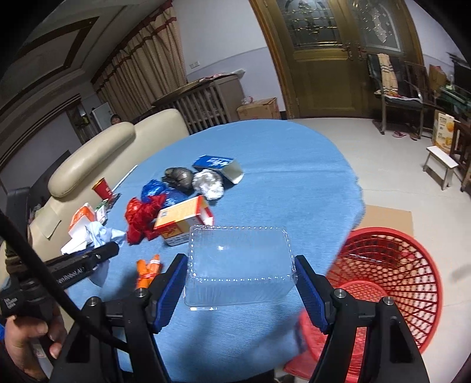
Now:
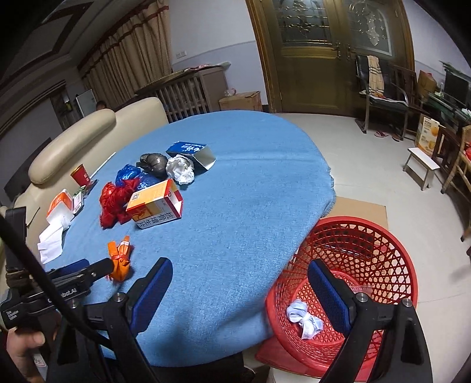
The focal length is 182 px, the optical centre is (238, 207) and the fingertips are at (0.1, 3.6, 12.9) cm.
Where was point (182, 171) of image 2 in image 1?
[210, 186]
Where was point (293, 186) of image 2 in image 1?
[326, 200]
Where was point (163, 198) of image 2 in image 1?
[194, 216]
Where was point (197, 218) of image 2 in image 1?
[230, 236]
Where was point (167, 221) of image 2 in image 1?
[199, 238]
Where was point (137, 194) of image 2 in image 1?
[166, 212]
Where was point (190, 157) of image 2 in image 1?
[217, 172]
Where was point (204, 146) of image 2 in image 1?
[232, 160]
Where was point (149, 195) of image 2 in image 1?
[179, 212]
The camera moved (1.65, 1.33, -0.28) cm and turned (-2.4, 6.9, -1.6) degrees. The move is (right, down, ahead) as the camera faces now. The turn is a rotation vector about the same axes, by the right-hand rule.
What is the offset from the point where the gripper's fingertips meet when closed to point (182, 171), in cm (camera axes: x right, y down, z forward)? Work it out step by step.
In image 1: (210, 186)
Lens distortion: small
Without the rotation = (210, 186) rotated by (2.4, -6.9, 1.6) degrees = (188, 176)
Disparity in x = 188 - 182 = 6 px, too small to triangulate
Depth ≈ 32.9 cm
Right of the camera ≈ -10.6 cm
Down from the camera ≈ -6.8 cm
From the fingertips = (right, down, depth) - fingertips = (-10.6, -6.8, 32.9) - (0.1, 3.6, 12.9) = (-10.7, -10.4, 20.0) cm
Between the fingers? no
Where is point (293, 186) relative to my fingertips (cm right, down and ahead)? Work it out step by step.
In image 1: (326, 200)
Lens distortion: small
Without the rotation = (326, 200) rotated by (2.4, -6.9, 1.6) degrees = (301, 195)
Disparity in y = 195 - 186 = 9 px, too small to triangulate
Depth ≈ 27.1 cm
Right of the camera ≈ 8.6 cm
Down from the camera ≈ -3.2 cm
From the fingertips = (right, down, depth) - fingertips = (8.6, -3.2, 27.1) - (0.1, 3.6, 12.9) = (8.5, -6.8, 14.2) cm
Between the fingers? no
